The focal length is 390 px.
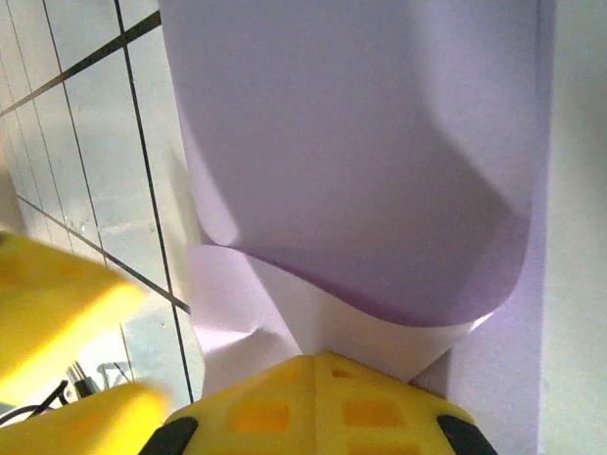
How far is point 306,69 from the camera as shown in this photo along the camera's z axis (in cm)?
7.5

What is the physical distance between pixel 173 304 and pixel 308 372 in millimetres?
101

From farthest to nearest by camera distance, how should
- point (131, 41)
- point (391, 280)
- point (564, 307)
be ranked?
point (131, 41) > point (391, 280) > point (564, 307)

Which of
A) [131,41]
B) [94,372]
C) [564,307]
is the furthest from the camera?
[94,372]

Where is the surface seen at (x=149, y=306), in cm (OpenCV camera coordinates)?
(-7.6, 3.9, 19.0)

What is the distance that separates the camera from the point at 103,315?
110 millimetres

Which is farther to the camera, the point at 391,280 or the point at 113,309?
the point at 113,309

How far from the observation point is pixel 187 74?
109 mm

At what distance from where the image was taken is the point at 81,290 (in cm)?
10.2

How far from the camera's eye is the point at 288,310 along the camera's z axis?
0.312ft

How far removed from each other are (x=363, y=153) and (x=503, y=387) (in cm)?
4.5

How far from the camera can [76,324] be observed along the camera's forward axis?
10.6 cm

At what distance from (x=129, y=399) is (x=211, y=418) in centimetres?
2.6

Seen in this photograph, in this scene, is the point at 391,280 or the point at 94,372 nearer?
the point at 391,280

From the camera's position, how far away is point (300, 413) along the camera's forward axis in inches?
2.53

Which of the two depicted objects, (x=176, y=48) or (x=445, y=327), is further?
(x=176, y=48)

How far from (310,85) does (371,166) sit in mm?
21

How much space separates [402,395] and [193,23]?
3.94 inches

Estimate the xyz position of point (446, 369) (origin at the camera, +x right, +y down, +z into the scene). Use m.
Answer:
(0.025, 0.025, 0.067)

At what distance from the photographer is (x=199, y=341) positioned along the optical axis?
0.13 metres

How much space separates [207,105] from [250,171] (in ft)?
0.08

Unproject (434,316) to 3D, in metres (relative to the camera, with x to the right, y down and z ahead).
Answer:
(0.022, 0.015, 0.066)

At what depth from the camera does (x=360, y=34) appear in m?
0.06
